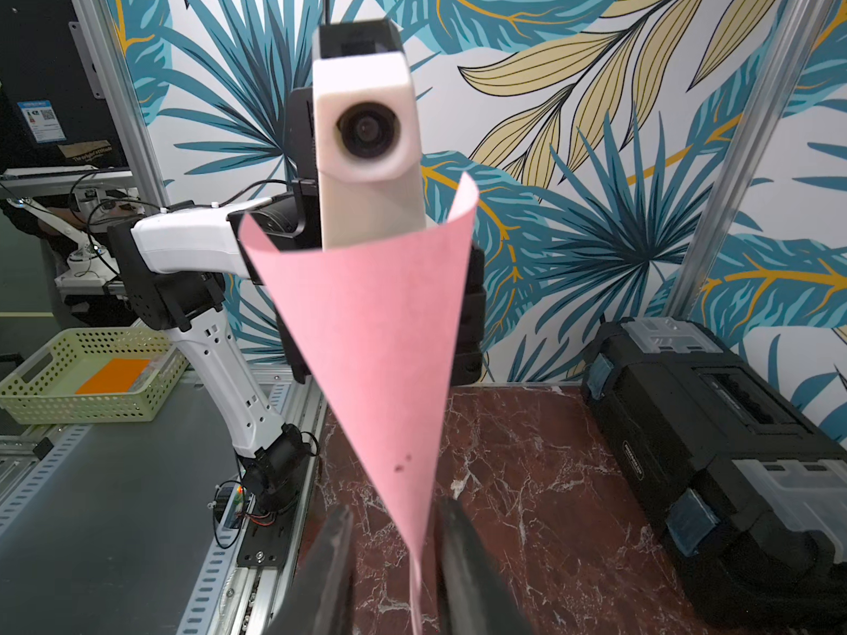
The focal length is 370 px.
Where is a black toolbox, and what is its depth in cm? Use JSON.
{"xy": [793, 545], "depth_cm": 37.6}
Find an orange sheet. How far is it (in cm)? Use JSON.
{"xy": [114, 380], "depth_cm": 83.8}
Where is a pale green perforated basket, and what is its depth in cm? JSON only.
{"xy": [34, 393], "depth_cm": 76.4}
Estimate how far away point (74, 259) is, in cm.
119.0
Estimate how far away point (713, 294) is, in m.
0.683
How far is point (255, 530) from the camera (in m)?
0.563
